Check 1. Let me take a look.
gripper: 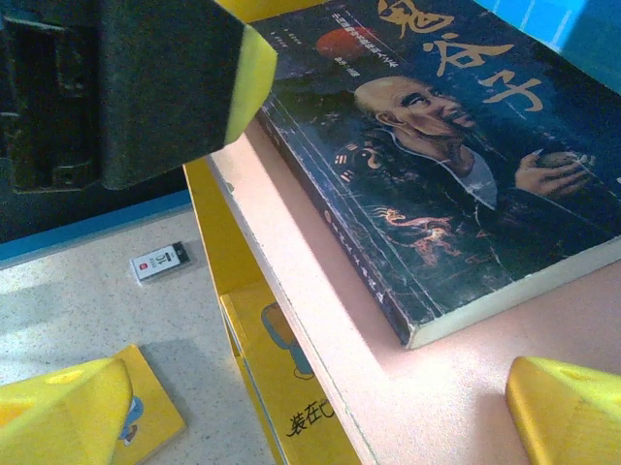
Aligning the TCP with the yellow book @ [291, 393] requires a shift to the left.
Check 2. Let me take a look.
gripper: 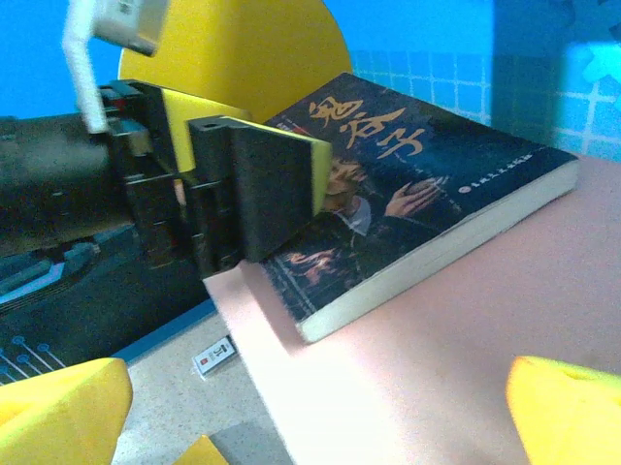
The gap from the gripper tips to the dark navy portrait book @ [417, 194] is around 11 centimeters.
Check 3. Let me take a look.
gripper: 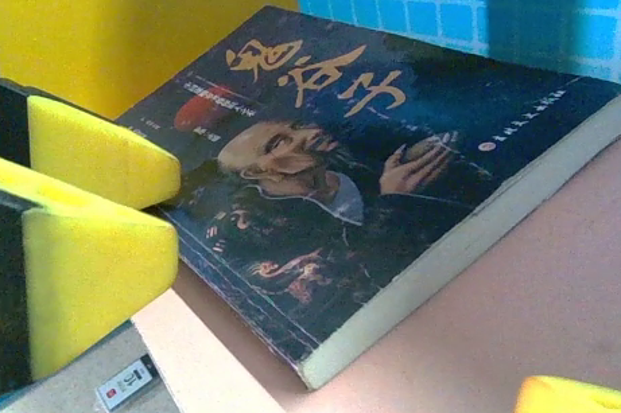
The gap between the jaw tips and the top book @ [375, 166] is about 11 centimeters.
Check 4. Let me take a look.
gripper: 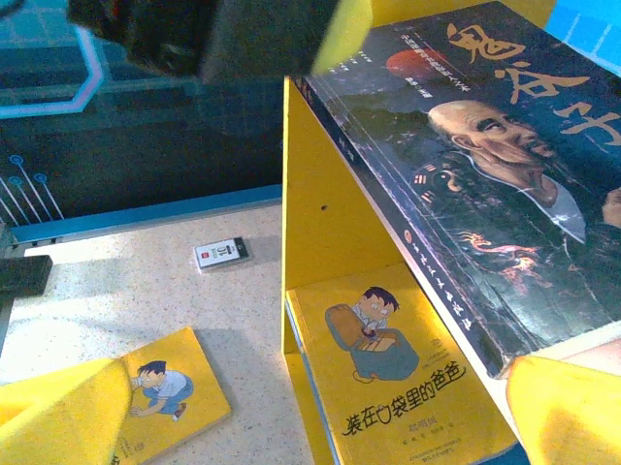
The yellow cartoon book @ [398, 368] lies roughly 29 centimeters from the fingertips.
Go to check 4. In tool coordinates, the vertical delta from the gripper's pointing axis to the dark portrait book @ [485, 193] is 2 centimeters up.
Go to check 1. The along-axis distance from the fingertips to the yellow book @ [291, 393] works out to 17 centimeters.
